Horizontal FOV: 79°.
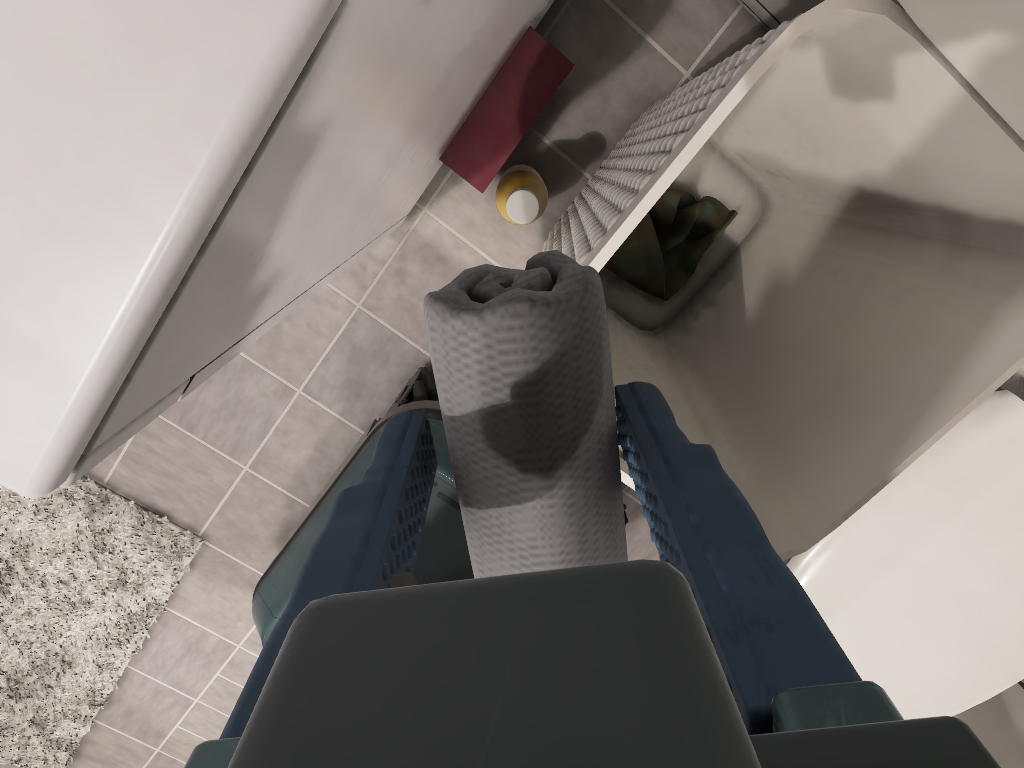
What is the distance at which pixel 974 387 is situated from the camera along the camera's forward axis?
0.517 metres

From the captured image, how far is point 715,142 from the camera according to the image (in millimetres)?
938

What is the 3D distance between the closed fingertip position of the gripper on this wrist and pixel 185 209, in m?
0.128

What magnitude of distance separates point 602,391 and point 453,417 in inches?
1.28

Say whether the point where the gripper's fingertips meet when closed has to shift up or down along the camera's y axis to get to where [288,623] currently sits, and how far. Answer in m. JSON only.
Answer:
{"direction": "down", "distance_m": 0.025}

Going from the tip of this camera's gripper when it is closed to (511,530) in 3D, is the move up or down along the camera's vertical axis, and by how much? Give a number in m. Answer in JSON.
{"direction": "down", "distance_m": 0.021}

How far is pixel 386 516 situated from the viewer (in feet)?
0.393

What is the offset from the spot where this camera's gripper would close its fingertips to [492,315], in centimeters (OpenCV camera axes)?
(-0.7, -2.4, -5.1)

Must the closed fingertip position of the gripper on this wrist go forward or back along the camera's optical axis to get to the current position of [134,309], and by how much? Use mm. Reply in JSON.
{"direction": "forward", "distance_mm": 41}

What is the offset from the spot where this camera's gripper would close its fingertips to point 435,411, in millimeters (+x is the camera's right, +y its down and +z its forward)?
(-120, 31, 790)

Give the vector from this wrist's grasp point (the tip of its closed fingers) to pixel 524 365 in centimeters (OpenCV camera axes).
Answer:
(-0.1, -1.5, -5.0)

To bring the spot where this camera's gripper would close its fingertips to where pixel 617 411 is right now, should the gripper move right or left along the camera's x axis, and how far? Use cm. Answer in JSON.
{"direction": "right", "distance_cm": 2.3}

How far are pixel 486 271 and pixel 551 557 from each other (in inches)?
2.61

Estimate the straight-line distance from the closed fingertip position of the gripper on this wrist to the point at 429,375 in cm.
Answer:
89.3

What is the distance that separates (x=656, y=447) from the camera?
0.130 metres

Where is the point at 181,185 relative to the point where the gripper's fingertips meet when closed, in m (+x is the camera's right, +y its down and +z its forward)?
(-0.106, -0.073, 0.025)

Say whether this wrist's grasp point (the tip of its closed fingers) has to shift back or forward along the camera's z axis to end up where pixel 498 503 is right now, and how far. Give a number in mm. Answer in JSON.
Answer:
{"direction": "back", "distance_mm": 34}

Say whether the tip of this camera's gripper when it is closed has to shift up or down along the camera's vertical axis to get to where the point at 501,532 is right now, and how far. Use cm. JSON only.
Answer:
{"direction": "down", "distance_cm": 2.2}

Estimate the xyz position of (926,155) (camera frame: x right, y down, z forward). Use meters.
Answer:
(0.357, -0.197, 0.538)
